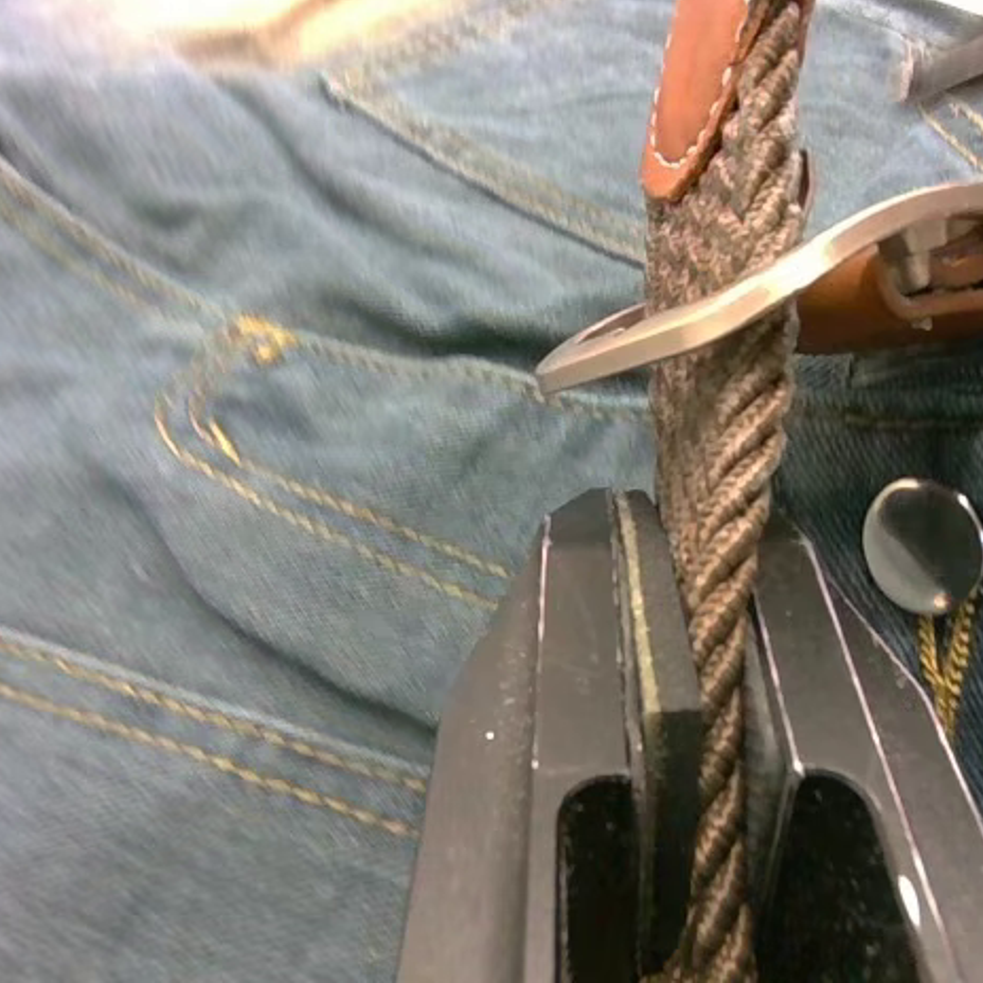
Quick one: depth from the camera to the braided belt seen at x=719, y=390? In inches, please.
The distance between the lens and the braided belt seen at x=719, y=390 is 2.8 in.
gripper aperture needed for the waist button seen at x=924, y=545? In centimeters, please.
The width of the waist button seen at x=924, y=545 is 1.5 cm.
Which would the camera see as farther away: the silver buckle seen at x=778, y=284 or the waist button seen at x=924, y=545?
Comparing the waist button seen at x=924, y=545 and the silver buckle seen at x=778, y=284, the more distant object is the waist button.
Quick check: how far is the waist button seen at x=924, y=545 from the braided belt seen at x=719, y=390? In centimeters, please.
The 3D distance between the waist button seen at x=924, y=545 and the braided belt seen at x=719, y=390 comes to 3.7 cm.
